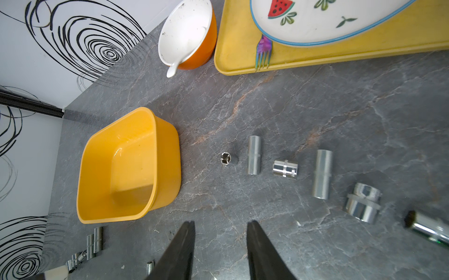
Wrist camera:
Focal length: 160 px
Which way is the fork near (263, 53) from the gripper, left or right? right
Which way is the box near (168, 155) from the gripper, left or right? left
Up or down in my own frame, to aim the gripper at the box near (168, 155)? down
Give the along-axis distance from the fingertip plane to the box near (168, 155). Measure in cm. 14.7 centimetres
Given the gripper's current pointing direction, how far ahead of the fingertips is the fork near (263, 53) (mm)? 198 millimetres
